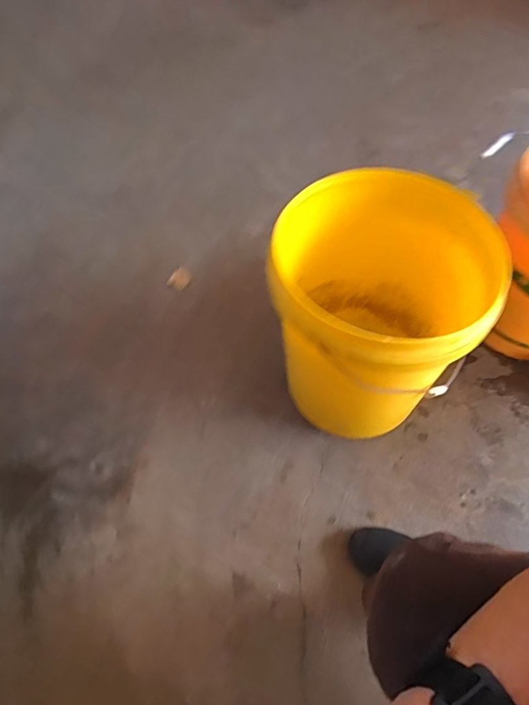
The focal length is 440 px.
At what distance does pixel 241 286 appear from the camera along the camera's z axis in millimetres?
1194

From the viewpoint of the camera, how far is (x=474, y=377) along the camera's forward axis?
87.0cm

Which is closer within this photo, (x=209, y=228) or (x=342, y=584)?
(x=342, y=584)

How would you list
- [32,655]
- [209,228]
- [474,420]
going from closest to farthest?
[32,655]
[474,420]
[209,228]

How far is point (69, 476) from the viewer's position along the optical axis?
0.810 metres

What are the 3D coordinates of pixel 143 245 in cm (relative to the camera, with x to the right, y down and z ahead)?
(-29.1, -25.8, 110.5)

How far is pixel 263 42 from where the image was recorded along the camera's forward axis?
1.650 meters

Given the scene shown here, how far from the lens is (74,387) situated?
0.878 m

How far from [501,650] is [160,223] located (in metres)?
1.101

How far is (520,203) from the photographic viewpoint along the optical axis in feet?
2.128

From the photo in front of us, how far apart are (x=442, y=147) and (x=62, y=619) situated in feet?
4.534

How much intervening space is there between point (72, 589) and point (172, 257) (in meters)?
0.752

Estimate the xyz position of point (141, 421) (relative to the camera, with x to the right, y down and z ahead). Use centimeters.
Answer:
(-22.5, 12.9, 83.5)

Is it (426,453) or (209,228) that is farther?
(209,228)

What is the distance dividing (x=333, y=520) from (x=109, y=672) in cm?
39.7

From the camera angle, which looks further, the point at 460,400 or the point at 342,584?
the point at 460,400

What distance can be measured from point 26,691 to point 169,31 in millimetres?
1976

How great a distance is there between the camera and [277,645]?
0.664 metres

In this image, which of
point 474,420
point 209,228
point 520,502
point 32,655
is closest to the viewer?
point 32,655

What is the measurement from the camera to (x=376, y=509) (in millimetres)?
752

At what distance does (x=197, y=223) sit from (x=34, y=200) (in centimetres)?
42.7

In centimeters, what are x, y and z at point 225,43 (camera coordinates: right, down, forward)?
(-14.0, -114.6, 167.7)

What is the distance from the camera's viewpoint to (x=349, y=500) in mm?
762
